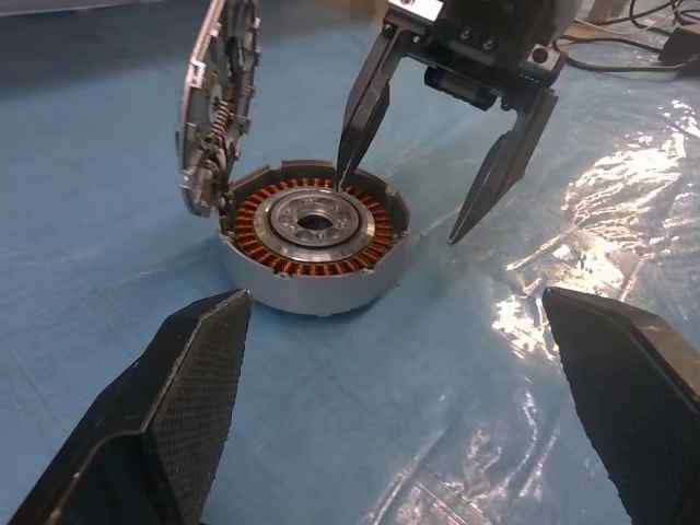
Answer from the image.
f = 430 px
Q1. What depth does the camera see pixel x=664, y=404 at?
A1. 6.4 centimetres

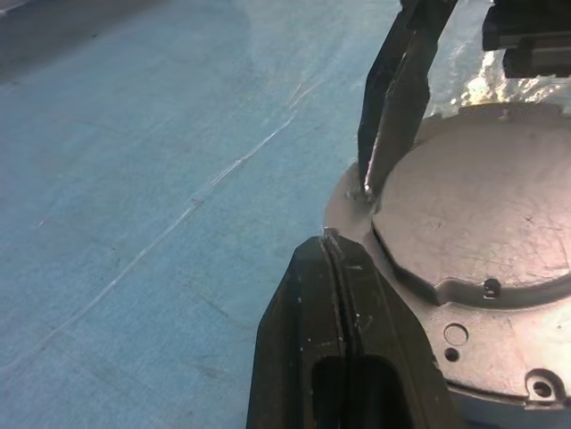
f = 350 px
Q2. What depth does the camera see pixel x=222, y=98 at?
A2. 23.8 centimetres

